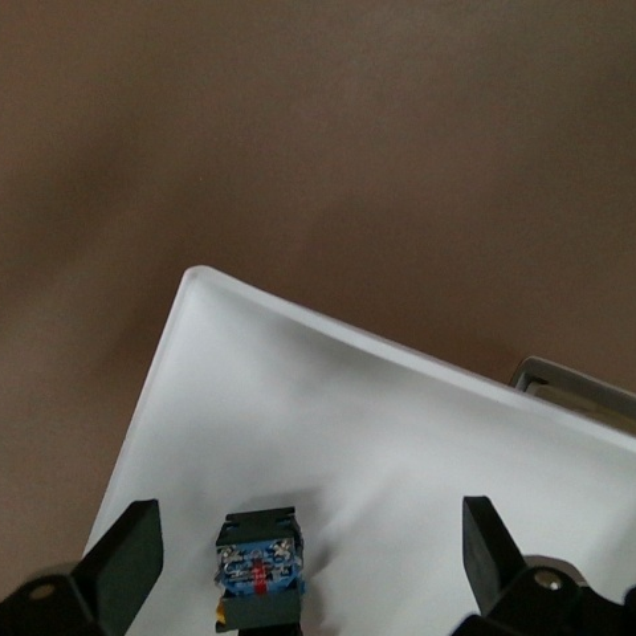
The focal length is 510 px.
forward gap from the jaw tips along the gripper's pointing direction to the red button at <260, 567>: 5.0 centimetres
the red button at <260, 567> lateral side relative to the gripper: left
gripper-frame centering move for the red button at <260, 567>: left: 2.6 centimetres and down: 5.3 centimetres
